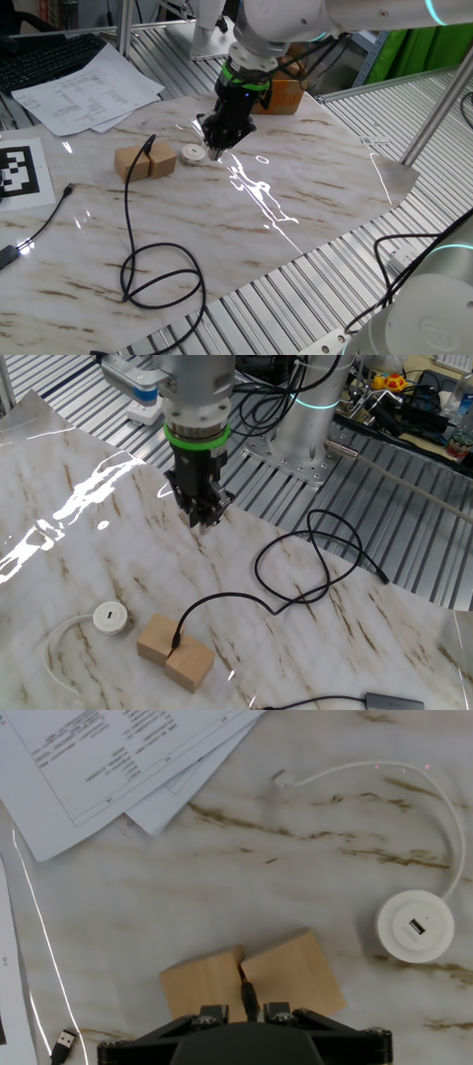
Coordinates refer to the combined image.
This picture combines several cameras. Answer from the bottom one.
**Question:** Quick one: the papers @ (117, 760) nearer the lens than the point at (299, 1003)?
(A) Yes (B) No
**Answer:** B

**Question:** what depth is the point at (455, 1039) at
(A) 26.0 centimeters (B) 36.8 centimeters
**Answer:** B

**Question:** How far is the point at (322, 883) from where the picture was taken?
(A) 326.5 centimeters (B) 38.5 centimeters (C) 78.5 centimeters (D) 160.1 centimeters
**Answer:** B

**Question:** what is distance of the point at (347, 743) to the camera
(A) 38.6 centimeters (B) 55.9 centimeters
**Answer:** A

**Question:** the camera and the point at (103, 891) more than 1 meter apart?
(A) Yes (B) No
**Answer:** B

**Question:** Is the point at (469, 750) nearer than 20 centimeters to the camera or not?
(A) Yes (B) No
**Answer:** B

